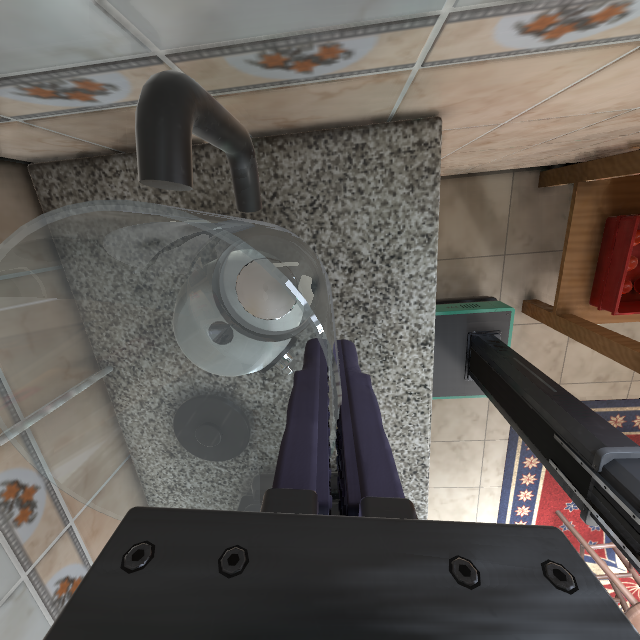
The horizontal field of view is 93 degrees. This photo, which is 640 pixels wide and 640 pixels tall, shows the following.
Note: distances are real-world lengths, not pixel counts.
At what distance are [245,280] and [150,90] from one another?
0.181 m

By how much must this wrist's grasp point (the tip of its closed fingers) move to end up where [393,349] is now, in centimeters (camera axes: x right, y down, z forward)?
(12.1, 3.2, 34.8)

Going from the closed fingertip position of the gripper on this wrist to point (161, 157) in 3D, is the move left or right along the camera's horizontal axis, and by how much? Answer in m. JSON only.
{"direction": "left", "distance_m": 0.059}

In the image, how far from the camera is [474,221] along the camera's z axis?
1274 mm

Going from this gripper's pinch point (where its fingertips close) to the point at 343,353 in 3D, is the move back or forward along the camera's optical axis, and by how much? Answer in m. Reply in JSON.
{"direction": "back", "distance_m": 0.021}

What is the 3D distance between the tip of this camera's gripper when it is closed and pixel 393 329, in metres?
0.357

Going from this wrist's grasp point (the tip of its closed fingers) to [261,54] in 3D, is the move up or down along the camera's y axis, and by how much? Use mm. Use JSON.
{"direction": "up", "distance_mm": 218}

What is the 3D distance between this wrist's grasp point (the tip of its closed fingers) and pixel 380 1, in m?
0.214

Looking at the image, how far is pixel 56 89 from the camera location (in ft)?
0.823

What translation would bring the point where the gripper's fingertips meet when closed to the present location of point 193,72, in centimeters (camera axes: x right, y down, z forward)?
(-10.8, -21.9, 7.6)

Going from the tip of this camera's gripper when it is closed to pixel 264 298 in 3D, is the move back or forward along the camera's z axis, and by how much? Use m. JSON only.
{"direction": "forward", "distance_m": 0.111}

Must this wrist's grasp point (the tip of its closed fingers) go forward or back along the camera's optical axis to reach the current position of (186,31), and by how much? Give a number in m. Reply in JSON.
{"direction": "forward", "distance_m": 0.026}

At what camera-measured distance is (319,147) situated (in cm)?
42.3

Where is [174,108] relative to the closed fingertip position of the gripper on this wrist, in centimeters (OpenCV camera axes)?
(-5.4, -8.9, -6.6)

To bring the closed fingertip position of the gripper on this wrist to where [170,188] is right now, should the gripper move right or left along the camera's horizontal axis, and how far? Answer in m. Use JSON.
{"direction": "left", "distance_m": 0.063}

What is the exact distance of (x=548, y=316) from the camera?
1.203 m

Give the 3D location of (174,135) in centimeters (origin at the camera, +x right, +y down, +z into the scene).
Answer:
(-4.9, -6.3, 10.2)

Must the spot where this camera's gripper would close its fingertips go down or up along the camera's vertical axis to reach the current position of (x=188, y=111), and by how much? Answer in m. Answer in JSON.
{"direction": "up", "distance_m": 0.092}
